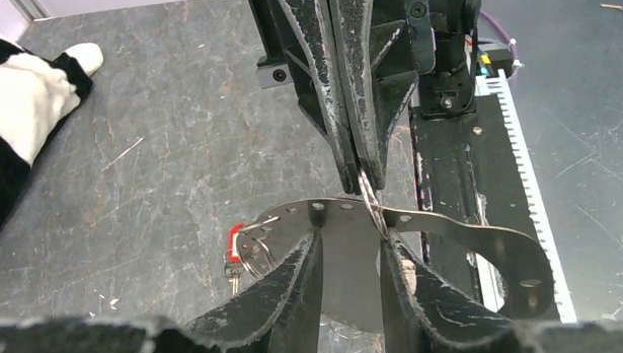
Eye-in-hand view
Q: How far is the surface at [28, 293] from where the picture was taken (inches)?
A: 20.3 inches
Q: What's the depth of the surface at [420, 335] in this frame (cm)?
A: 6.5 centimetres
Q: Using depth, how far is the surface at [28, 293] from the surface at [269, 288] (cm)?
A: 53.0 centimetres
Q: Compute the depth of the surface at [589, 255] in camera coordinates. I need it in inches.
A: 15.7 inches
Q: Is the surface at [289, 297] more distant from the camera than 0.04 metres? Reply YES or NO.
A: YES
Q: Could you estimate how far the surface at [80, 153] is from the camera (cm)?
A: 64.0 centimetres
